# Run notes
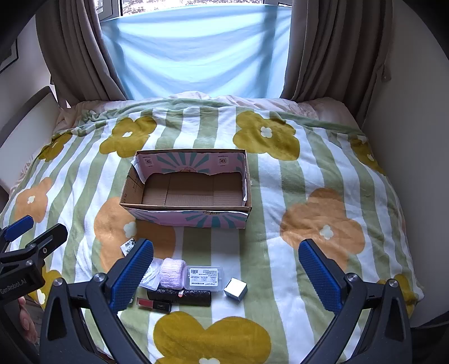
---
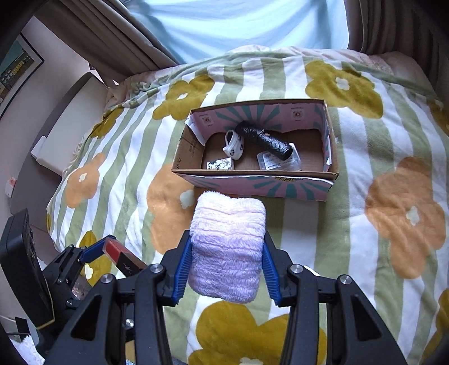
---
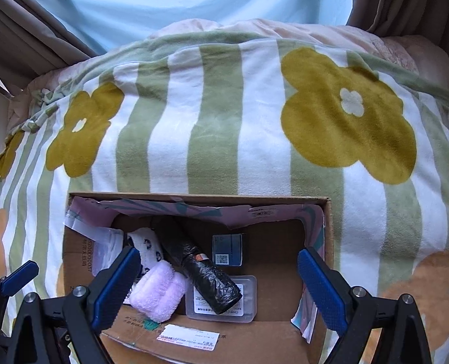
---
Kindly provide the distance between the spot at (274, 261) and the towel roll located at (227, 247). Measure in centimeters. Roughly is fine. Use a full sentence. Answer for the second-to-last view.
A string stretched from the spot at (274, 261) to the towel roll located at (227, 247) would measure 3 centimetres.

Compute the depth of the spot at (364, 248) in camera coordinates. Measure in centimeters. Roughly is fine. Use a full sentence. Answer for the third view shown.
The picture puts the spot at (364, 248) at a depth of 19 centimetres.

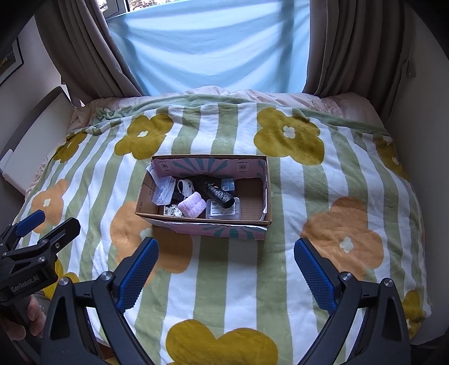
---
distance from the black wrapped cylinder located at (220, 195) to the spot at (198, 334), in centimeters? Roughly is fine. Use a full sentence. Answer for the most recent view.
A string stretched from the black wrapped cylinder located at (220, 195) to the spot at (198, 334) would measure 33 centimetres.

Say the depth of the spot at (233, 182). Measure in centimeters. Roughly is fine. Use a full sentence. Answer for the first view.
The depth of the spot at (233, 182) is 46 centimetres.

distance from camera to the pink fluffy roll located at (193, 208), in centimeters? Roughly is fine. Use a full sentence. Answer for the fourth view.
The pink fluffy roll located at (193, 208) sits 39 centimetres from the camera.

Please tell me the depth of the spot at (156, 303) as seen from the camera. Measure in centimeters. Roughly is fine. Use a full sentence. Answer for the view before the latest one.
From where the picture was taken, the spot at (156, 303) is about 19 centimetres away.

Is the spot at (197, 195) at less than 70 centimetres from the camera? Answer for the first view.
Yes.

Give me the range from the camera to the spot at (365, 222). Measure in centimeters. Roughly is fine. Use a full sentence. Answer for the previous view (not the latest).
Relative to the camera, the spot at (365, 222) sits at a depth of 20 centimetres.

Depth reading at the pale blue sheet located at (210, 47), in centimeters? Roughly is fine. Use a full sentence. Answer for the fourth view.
The camera sees the pale blue sheet located at (210, 47) at a depth of 65 centimetres.

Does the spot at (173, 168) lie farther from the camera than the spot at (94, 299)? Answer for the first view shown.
Yes.

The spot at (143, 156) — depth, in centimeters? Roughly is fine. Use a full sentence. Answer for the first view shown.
The spot at (143, 156) sits 42 centimetres from the camera.

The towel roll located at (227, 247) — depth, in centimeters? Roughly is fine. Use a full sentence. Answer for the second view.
The camera is separated from the towel roll located at (227, 247) by 10 centimetres.

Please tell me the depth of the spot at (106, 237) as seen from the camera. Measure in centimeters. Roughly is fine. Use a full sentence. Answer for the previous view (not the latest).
The spot at (106, 237) lies at roughly 24 centimetres from the camera.

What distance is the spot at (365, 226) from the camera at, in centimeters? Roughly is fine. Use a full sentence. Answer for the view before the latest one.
The spot at (365, 226) lies at roughly 19 centimetres from the camera.

